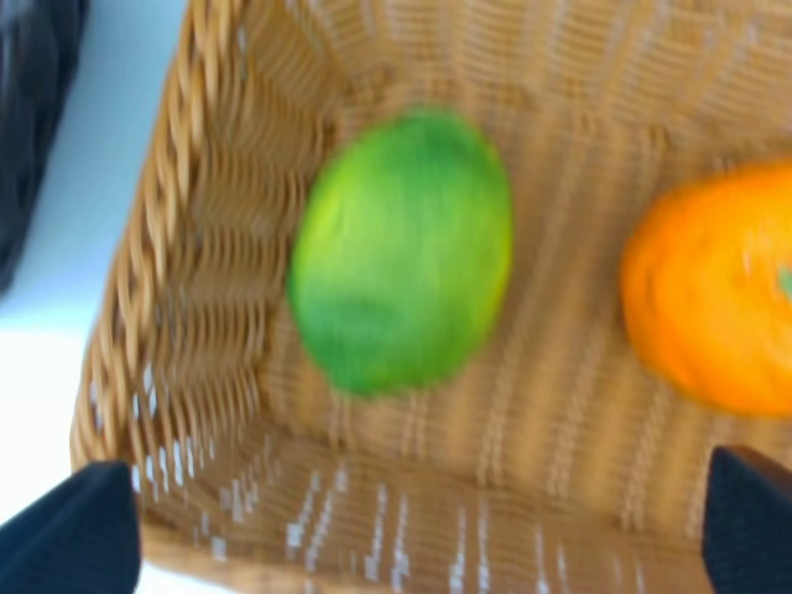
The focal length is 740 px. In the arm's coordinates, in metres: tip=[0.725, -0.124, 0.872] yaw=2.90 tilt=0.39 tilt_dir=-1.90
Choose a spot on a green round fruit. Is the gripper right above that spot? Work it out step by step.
Green round fruit: pixel (402, 248)
Spot straight below the gripper: (394, 393)
Offset right in the image: about 0.000 m
Offset up in the image: about 0.044 m
Image right, in the arm's axes = (cos(yaw), sin(yaw)) = (cos(2.90), sin(2.90)) = (-0.971, 0.239)
Image up, in the arm's axes = (-sin(yaw), cos(yaw)) = (-0.239, -0.971)
Move = offset right * image right + offset up * image up = 0.000 * (-0.971, 0.239) + 0.044 * (-0.239, -0.971) = (-0.011, -0.043) m
New position = tip + move = (0.725, -0.124) + (-0.011, -0.043) = (0.714, -0.167) m
Distance to move = sqrt((-0.011)^2 + (-0.043)^2) = 0.044 m
Lined up (within 0.02 m)? 0.044 >= 0.02, so no
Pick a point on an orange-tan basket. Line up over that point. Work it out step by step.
Orange-tan basket: pixel (199, 311)
Spot straight below the gripper: (394, 393)
Offset right in the image: about -0.055 m
Offset up in the image: about 0.029 m
Image right, in the arm's axes = (cos(yaw), sin(yaw)) = (cos(2.90), sin(2.90)) = (-0.971, 0.239)
Image up, in the arm's axes = (-sin(yaw), cos(yaw)) = (-0.239, -0.971)
Move = offset right * image right + offset up * image up = -0.055 * (-0.971, 0.239) + 0.029 * (-0.239, -0.971) = (0.046, -0.041) m
New position = tip + move = (0.725, -0.124) + (0.046, -0.041) = (0.771, -0.165) m
Distance to move = sqrt(0.046^2 + (-0.041)^2) = 0.062 m
Lined up before the move (within 0.02 m)? 0.062 >= 0.02, so no
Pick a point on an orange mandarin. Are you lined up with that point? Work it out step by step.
Orange mandarin: pixel (718, 291)
Spot straight below the gripper: (394, 393)
Offset right in the image: about 0.081 m
Offset up in the image: about 0.032 m
Image right, in the arm's axes = (cos(yaw), sin(yaw)) = (cos(2.90), sin(2.90)) = (-0.971, 0.239)
Image up, in the arm's axes = (-sin(yaw), cos(yaw)) = (-0.239, -0.971)
Move = offset right * image right + offset up * image up = 0.081 * (-0.971, 0.239) + 0.032 * (-0.239, -0.971) = (-0.086, -0.012) m
New position = tip + move = (0.725, -0.124) + (-0.086, -0.012) = (0.639, -0.136) m
Distance to move = sqrt((-0.086)^2 + (-0.012)^2) = 0.087 m
Lined up (within 0.02 m)? 0.087 >= 0.02, so no
